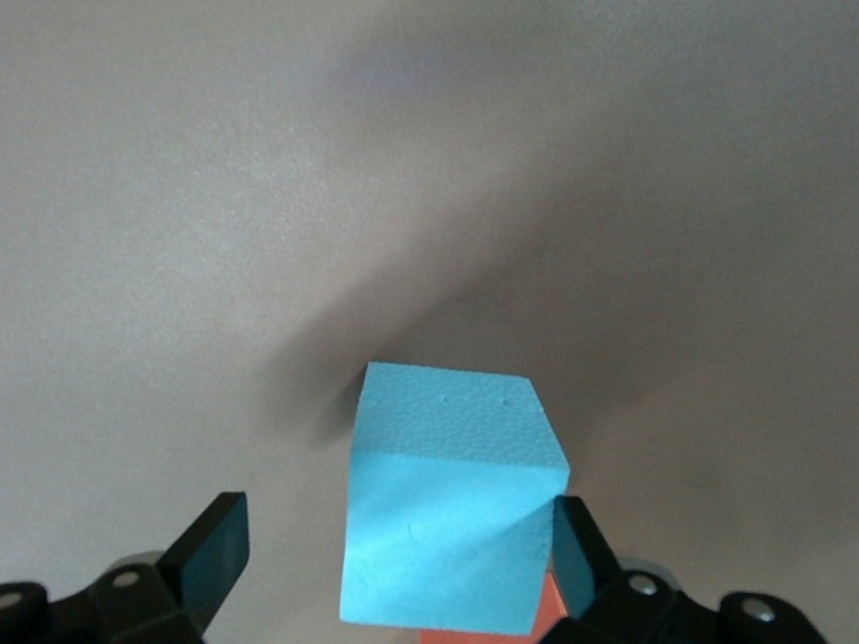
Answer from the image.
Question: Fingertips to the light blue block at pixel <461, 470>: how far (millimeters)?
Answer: Close to 40 mm.

